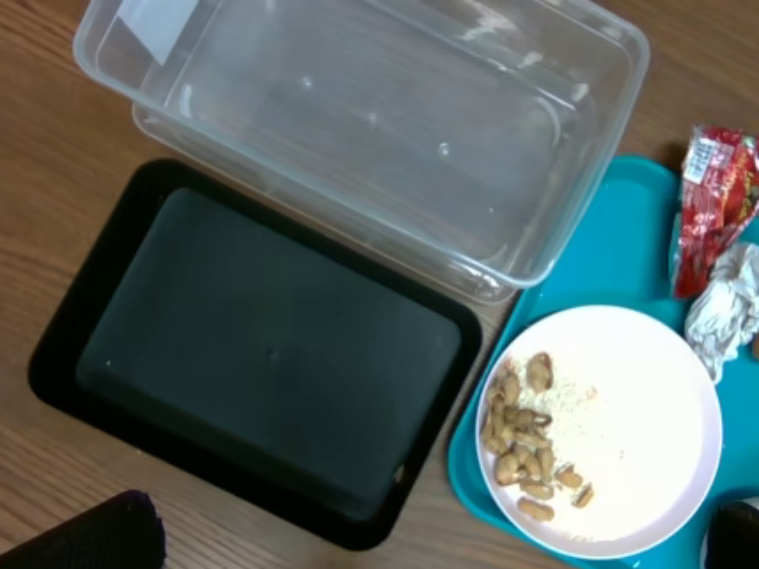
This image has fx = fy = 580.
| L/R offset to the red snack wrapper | right: 22.0 centimeters |
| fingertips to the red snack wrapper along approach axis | 36.3 centimeters |
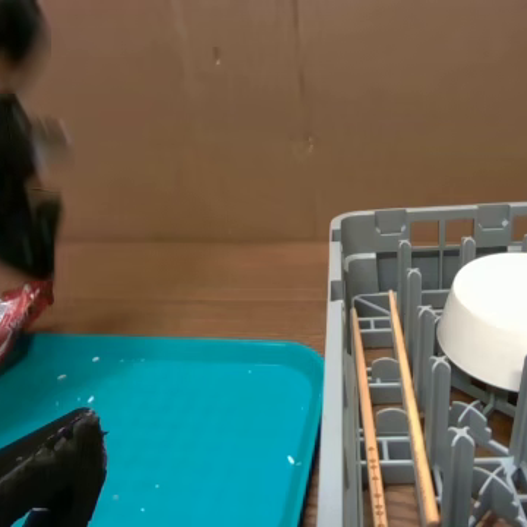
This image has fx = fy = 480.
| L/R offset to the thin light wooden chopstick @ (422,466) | right: 5.1 centimeters |
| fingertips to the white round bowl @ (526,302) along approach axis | 18.9 centimeters |
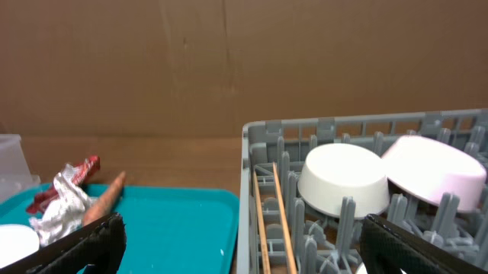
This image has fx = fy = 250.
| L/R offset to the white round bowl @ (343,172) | right: 12.1 centimeters |
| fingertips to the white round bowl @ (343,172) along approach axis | 18.1 centimeters |
